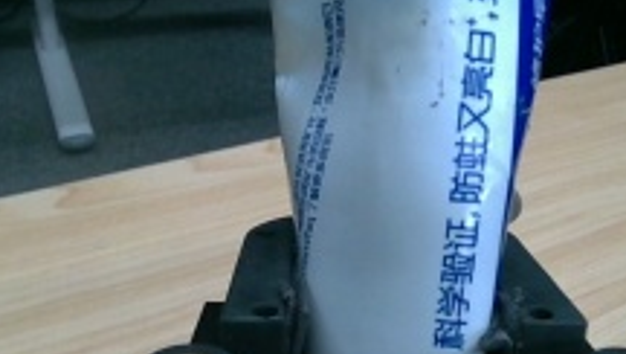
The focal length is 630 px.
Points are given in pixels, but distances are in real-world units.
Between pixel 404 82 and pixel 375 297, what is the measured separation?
0.03 metres

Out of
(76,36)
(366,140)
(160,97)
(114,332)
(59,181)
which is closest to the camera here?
(366,140)

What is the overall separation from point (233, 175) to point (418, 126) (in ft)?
0.93

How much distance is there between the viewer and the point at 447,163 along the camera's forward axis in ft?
0.24

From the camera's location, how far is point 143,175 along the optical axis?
34.2cm

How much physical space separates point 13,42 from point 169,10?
0.42 meters

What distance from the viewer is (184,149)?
136.9cm

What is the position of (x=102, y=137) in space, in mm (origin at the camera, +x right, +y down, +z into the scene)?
(-450, -82, 1359)

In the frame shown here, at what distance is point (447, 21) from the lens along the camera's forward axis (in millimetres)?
73

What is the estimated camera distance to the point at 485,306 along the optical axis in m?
0.08

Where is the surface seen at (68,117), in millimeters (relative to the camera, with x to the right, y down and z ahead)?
(-511, -122, 1328)

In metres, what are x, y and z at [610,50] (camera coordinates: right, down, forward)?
(0.612, -0.258, 1.320)

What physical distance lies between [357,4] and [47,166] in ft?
4.31

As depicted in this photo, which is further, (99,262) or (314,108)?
(99,262)

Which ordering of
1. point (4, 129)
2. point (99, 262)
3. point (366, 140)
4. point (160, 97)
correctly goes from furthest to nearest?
point (160, 97), point (4, 129), point (99, 262), point (366, 140)

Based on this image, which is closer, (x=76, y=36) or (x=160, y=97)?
(x=160, y=97)

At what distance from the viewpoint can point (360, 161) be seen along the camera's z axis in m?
0.08

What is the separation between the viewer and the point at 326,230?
0.261 feet

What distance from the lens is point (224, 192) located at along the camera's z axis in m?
0.34

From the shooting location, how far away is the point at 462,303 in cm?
7.6

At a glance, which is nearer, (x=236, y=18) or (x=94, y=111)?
(x=94, y=111)

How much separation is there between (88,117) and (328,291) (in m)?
1.36
